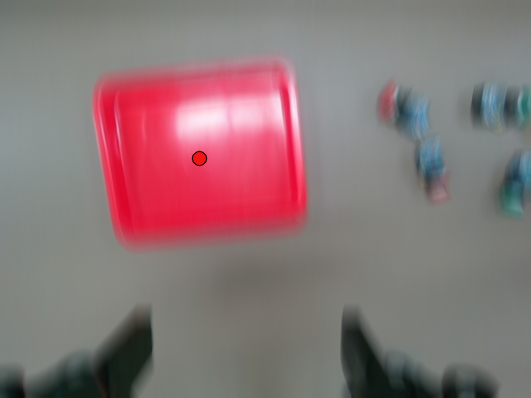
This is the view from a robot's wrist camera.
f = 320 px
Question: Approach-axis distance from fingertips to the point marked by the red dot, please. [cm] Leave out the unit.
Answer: 40.3

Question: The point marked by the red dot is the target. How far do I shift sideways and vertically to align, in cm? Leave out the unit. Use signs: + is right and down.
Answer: -10.9, -10.3

